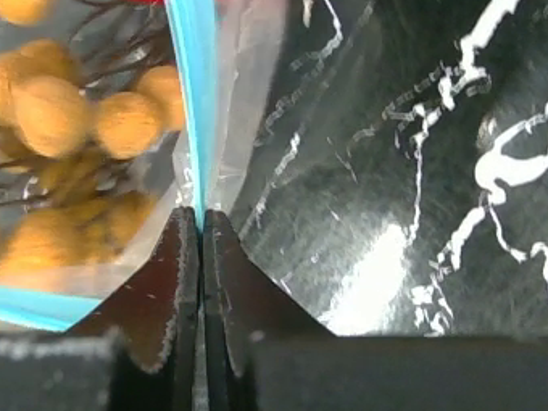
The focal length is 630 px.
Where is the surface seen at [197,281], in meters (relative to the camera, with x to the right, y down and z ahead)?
(-0.013, 0.012, 0.105)

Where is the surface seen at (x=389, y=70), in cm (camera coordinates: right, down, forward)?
(4.6, -5.4, 25.4)

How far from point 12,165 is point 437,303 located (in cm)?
17.5

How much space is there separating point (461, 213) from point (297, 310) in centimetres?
18.3

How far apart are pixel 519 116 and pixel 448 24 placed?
0.04m

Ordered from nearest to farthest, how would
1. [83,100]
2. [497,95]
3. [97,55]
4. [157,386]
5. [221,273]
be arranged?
[157,386], [221,273], [83,100], [497,95], [97,55]

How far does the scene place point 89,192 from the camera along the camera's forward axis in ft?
0.67

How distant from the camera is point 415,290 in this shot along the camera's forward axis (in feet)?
0.88

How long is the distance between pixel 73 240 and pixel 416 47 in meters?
0.15

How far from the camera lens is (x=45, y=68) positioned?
6.96 inches

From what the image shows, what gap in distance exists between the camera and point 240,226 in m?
0.28

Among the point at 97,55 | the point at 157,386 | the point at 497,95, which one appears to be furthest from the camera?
the point at 97,55

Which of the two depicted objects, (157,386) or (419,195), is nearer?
(157,386)

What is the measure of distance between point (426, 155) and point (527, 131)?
0.04 m

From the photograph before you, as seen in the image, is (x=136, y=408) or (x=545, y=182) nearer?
(x=136, y=408)

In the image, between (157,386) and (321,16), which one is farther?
(321,16)

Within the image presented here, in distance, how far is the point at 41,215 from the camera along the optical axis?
0.19 meters

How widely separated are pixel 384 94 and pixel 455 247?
0.07 m

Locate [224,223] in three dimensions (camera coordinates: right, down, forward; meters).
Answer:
(-0.011, 0.004, 0.134)

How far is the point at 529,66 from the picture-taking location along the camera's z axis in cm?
24.2

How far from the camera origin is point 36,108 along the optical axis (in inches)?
6.55

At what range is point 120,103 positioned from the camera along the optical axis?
187 millimetres

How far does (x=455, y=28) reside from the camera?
245 mm
